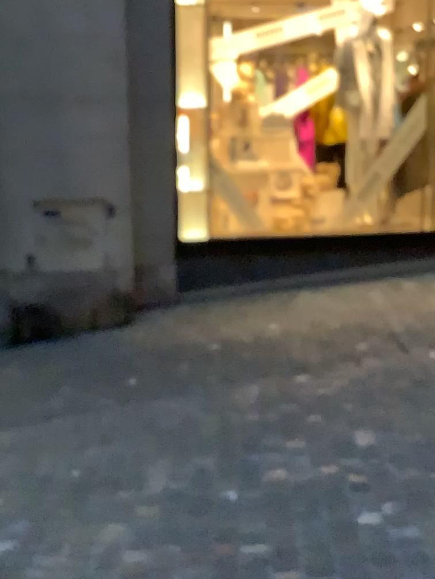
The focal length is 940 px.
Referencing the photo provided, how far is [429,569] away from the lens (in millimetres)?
2856

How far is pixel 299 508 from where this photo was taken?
3.44m

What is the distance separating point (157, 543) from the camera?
3262 millimetres

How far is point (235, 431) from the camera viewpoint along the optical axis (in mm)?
4453

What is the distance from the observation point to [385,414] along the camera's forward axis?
444 centimetres

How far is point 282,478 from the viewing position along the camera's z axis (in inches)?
149

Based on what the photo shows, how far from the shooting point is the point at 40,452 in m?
4.43
